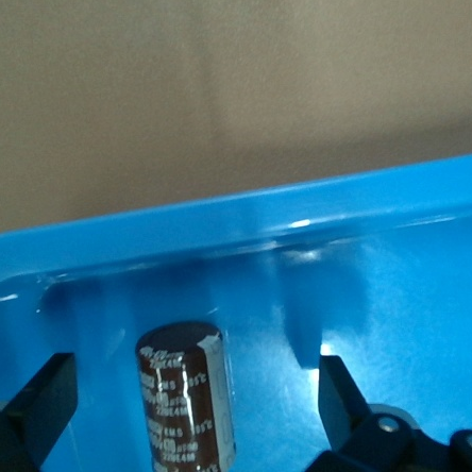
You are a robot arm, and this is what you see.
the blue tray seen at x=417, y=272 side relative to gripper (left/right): right
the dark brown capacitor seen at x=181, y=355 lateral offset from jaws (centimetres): 0.3 to the left
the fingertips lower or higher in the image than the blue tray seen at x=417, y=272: lower
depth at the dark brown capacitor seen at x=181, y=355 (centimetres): 12.8
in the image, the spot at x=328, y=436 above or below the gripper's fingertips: below
